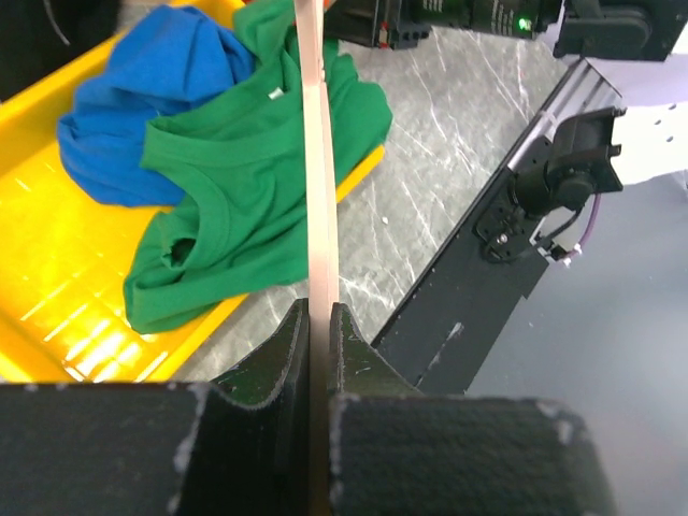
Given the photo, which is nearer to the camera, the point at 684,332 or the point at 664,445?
the point at 664,445

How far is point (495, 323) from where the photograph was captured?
0.508 meters

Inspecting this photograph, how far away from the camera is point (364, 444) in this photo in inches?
1.22

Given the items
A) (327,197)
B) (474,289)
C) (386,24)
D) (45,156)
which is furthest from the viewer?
(474,289)

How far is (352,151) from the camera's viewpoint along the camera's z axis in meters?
0.406

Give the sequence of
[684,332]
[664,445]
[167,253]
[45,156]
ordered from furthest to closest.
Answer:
[684,332] > [664,445] > [45,156] > [167,253]

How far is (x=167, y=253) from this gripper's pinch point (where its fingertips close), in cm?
21.6

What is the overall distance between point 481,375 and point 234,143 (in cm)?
36.9

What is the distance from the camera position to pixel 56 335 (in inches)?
14.24

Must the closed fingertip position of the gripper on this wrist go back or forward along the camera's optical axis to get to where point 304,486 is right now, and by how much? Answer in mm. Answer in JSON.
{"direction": "back", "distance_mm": 65}

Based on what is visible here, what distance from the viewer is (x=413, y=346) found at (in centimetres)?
46.8

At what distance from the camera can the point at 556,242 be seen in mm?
564

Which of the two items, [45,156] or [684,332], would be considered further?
[684,332]

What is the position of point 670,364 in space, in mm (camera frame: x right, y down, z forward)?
(467, 149, 593)

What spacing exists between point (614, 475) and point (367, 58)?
2.010 ft

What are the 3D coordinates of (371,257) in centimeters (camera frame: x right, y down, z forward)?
(3.3, -0.4, 47.8)

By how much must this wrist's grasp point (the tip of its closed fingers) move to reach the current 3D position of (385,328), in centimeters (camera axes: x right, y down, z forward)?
(5.3, 5.7, 31.8)

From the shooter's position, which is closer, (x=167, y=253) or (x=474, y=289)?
(x=167, y=253)

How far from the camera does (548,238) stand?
551 millimetres

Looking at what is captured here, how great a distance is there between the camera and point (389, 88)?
0.534 m

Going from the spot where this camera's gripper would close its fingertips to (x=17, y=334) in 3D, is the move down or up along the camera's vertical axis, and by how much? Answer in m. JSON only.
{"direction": "down", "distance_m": 0.043}

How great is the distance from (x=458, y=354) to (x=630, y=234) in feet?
1.167

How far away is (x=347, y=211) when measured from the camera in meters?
0.480

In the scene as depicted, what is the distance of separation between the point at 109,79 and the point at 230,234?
166 millimetres

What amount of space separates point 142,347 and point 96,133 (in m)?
0.199

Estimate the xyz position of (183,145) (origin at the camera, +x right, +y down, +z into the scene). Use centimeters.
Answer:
(-13.9, -10.1, 36.7)

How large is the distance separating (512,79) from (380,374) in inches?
25.51
